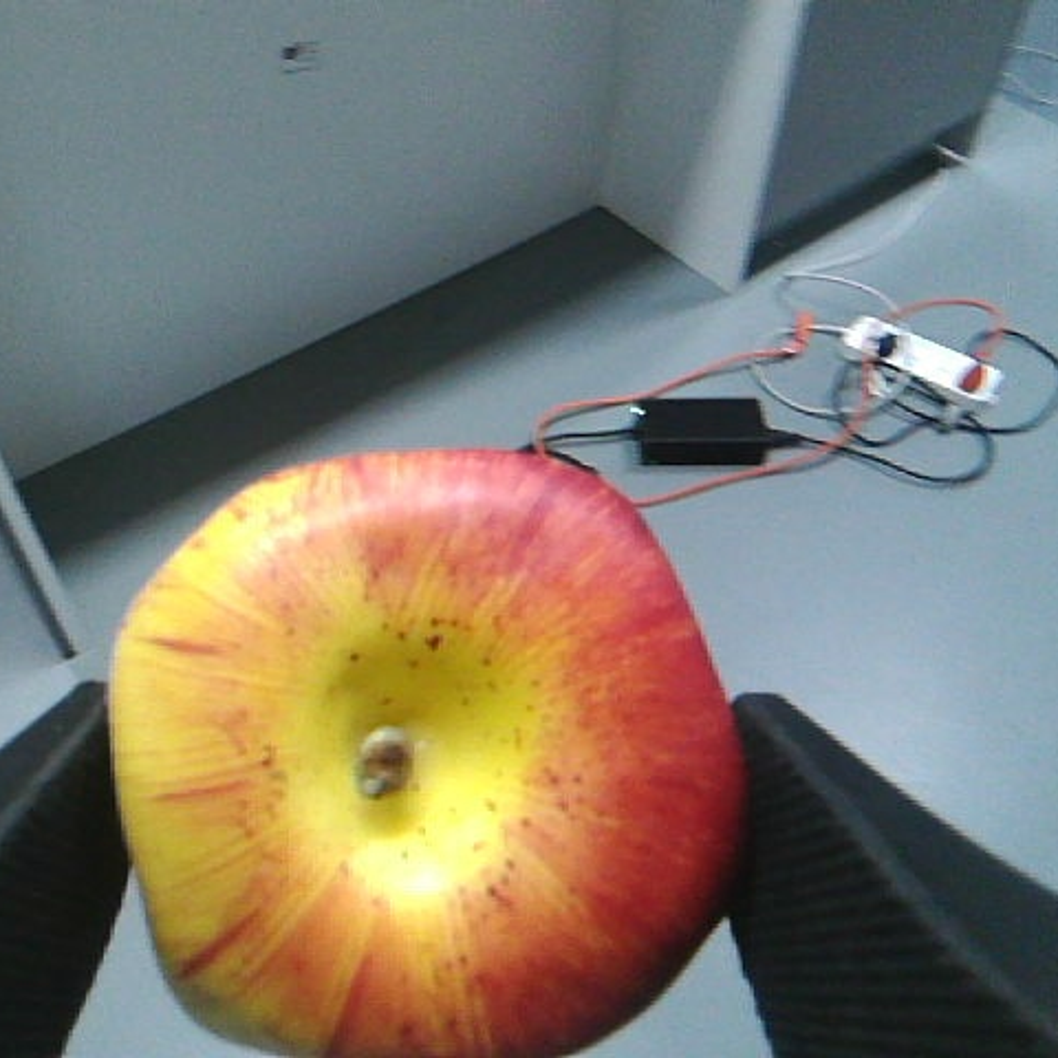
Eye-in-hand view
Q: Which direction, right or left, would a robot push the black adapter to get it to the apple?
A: Left.
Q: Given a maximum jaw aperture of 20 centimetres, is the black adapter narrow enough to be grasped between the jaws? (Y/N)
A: Y.
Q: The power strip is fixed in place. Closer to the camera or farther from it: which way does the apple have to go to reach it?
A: Farther.
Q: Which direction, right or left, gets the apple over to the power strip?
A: Right.
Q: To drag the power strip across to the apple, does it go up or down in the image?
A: Down.
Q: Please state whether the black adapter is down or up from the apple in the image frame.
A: Up.
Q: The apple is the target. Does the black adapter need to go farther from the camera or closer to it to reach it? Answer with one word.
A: Closer.
